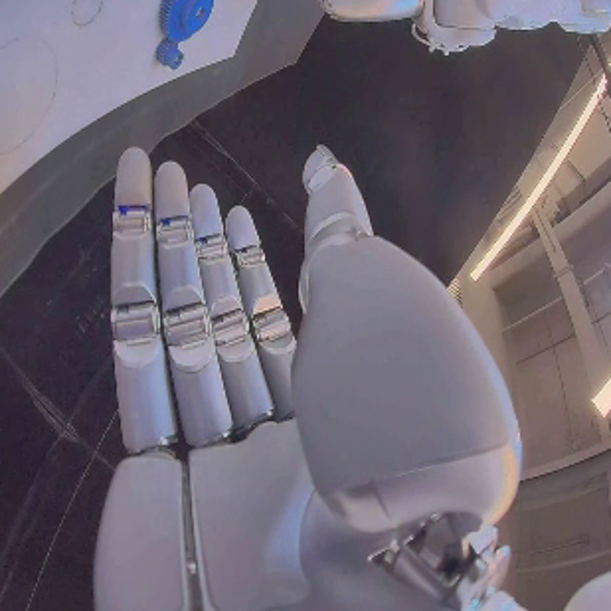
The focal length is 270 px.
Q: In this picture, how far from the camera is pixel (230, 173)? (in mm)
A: roughly 758 millimeters
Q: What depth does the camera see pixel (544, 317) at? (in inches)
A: roughly 74.2 inches
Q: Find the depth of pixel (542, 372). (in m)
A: roughly 1.745 meters
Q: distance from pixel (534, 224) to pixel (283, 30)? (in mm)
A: roughly 2673 millimeters
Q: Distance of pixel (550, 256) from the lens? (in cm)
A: roughly 169.8 centimeters
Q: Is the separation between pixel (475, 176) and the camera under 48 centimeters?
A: no
